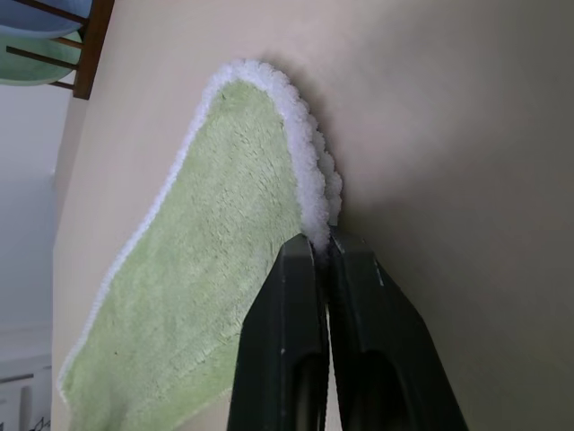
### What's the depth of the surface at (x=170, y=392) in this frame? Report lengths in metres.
Around 0.164 metres.

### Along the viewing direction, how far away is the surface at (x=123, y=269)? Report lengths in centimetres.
Around 23.4 centimetres.

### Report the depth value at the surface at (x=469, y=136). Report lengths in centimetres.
Around 7.3 centimetres.

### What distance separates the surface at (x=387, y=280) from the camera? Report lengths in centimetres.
Around 6.8 centimetres.

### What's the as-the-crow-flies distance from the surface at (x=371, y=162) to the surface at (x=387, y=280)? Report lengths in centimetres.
Around 3.5 centimetres.

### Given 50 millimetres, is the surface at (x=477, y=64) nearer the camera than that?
No.

